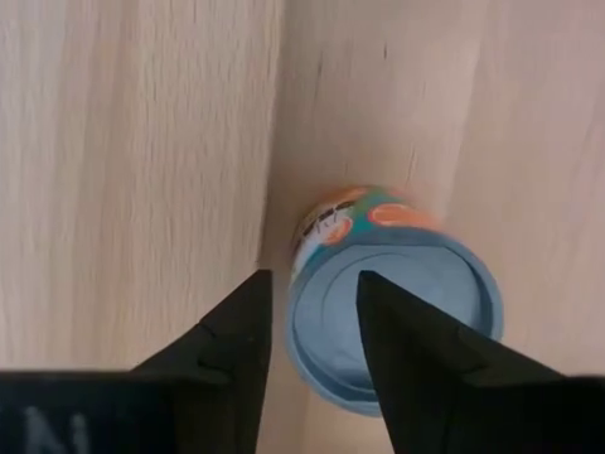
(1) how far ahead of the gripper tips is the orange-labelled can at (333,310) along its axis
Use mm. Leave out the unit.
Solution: 12
